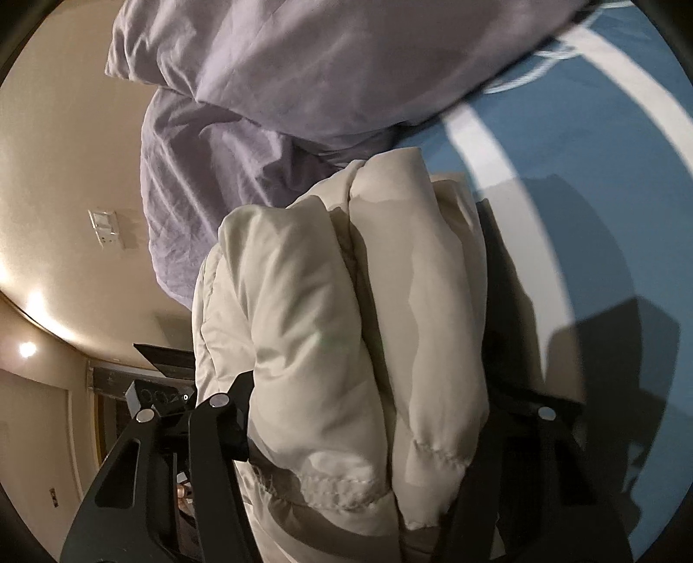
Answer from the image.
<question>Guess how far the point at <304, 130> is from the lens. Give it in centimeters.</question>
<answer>21.6 centimeters.</answer>
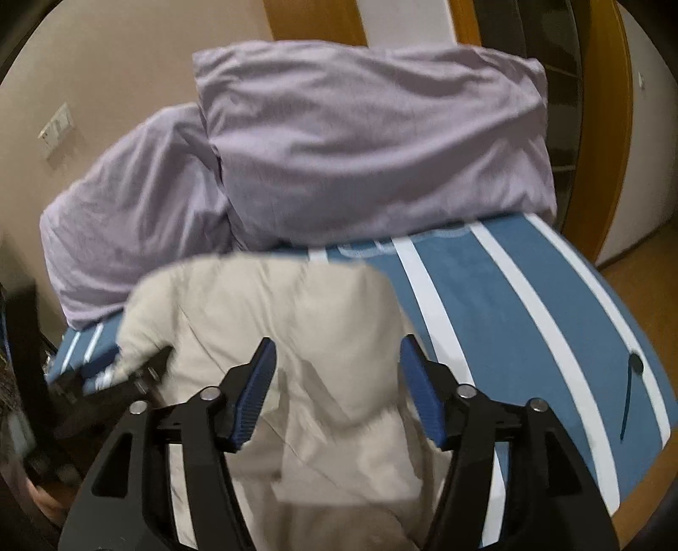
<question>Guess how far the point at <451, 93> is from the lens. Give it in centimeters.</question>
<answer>30.1 centimeters.</answer>
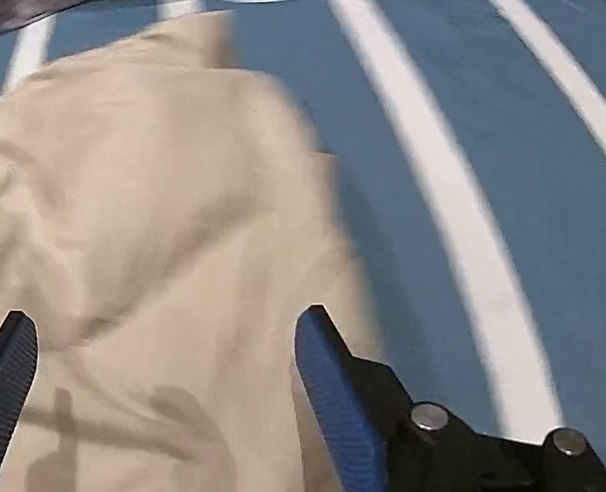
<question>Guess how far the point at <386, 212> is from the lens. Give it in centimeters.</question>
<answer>26.9 centimeters.</answer>
